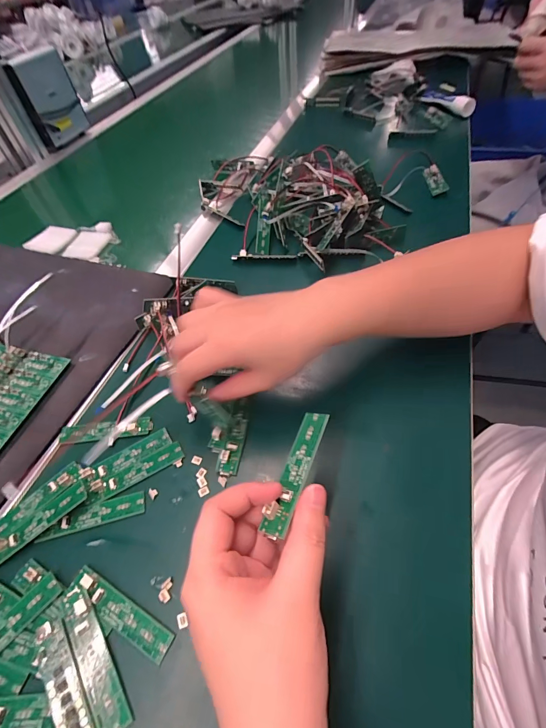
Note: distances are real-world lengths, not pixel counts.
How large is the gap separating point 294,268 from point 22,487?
0.36m

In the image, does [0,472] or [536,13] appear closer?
[0,472]

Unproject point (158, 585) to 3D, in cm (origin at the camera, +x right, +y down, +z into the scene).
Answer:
(-8.1, 15.7, 23.4)

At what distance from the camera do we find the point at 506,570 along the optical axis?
24.5 cm

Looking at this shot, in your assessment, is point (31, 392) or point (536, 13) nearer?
point (31, 392)

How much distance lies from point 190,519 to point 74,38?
1.90 meters

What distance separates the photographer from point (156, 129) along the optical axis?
1.12 metres

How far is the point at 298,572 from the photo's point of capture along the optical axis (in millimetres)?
156

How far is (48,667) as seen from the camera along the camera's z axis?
0.658 ft

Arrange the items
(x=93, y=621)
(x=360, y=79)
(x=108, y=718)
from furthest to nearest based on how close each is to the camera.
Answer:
1. (x=360, y=79)
2. (x=93, y=621)
3. (x=108, y=718)

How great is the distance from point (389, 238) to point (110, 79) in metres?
1.66

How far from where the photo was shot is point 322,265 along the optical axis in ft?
1.29

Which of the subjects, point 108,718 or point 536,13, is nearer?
point 108,718

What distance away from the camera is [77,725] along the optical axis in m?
0.19

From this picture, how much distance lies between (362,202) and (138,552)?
445 millimetres

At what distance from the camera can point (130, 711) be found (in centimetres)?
19.6

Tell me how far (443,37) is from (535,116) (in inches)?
14.01

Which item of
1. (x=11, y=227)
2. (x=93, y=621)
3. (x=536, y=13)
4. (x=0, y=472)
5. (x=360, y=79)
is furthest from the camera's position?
(x=360, y=79)

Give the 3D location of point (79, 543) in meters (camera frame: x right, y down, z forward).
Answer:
(-0.148, 0.137, 0.252)

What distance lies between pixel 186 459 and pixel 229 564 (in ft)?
0.46

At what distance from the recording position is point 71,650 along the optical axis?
0.681 ft

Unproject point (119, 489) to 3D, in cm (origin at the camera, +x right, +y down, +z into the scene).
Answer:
(-12.7, 10.4, 27.4)

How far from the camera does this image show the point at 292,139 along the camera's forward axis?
0.69 m
